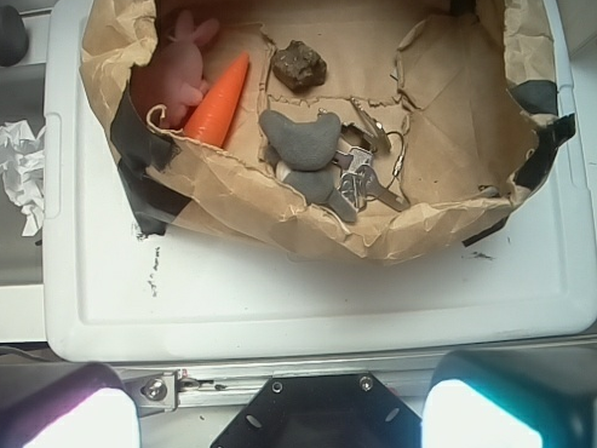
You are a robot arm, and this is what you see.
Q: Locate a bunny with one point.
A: (179,76)
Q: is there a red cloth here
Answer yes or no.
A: No
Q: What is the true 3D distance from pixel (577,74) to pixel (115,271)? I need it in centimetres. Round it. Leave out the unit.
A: 40
